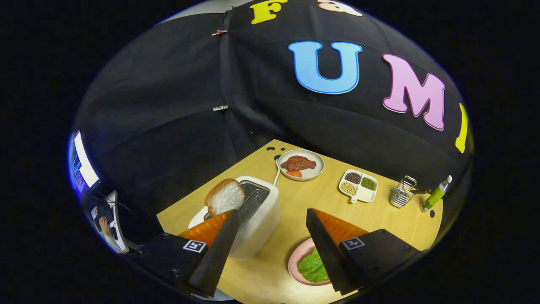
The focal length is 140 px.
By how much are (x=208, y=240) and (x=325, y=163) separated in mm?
620

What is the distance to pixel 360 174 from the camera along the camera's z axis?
505mm

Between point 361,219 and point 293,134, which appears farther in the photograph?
point 293,134

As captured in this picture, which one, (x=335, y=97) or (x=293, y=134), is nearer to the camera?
(x=335, y=97)

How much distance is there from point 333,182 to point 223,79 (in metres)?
0.93

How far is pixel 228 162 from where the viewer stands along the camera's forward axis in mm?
1006

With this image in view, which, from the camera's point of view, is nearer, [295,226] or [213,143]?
[295,226]

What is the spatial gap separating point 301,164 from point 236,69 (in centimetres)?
77.1

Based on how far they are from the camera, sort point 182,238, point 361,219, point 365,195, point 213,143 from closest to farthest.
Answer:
1. point 182,238
2. point 361,219
3. point 365,195
4. point 213,143

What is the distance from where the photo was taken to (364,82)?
38.8 centimetres

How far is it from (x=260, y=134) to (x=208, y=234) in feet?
2.88

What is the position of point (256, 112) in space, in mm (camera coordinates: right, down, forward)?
(-112, -334, 839)

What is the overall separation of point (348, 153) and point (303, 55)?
58.9cm

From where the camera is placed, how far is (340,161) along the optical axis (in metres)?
0.67

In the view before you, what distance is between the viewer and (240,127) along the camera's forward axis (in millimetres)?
927

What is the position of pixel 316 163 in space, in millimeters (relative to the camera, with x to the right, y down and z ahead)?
(196, 29, 610)

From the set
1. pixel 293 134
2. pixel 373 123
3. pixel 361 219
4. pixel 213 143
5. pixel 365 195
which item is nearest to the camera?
pixel 361 219

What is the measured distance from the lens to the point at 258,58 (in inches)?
22.90

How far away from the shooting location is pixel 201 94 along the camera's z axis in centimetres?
67.6

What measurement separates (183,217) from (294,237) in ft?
1.30

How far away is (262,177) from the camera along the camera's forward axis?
574mm

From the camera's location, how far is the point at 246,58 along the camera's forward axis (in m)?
0.62

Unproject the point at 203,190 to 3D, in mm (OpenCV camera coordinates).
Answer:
(-299, 160, 517)
